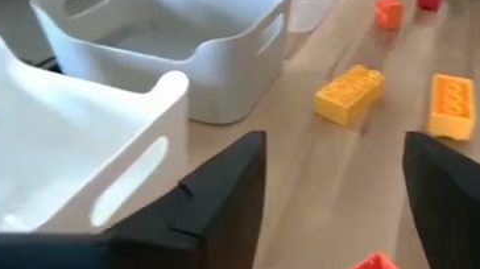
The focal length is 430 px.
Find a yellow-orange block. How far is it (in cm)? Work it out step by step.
Position in the image: (346, 96)
Edges: (336, 78), (364, 110)
Size in pixels = √((364 − 336)² + (110 − 78)²) = 43 px
Actual size ≈ 3.6 cm
Depth = focal length × actual size ÷ size in pixels = 430 × 3.6 ÷ 43 = 36.0 cm
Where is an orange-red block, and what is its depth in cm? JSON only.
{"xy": [389, 4], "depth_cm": 49.7}
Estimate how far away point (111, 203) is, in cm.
21.1
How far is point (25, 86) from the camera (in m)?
0.306
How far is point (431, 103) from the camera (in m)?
0.344
